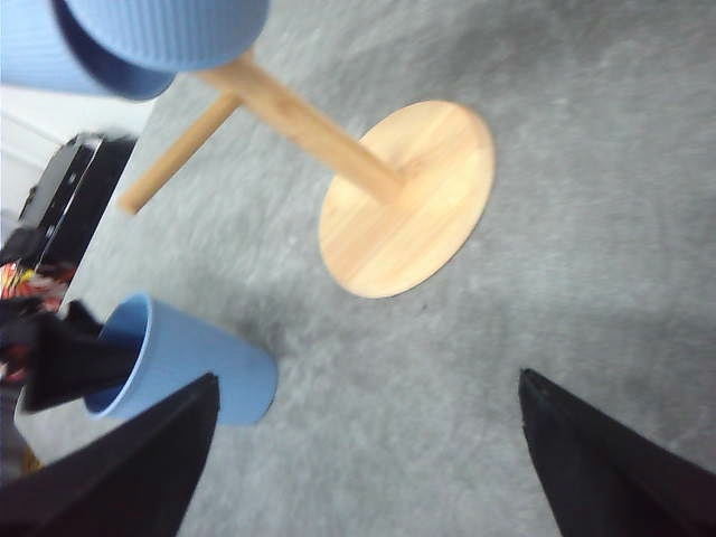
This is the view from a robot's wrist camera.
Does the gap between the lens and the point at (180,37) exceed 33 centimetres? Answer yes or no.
No
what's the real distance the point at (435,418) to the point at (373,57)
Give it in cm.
33.5 centimetres or so.
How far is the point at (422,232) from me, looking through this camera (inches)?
Roughly 12.4 inches.
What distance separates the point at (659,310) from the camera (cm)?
Somewhere near 21.6 centimetres.
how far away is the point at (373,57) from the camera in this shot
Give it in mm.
463 millimetres from the camera.
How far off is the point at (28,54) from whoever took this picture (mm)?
247 millimetres from the camera.
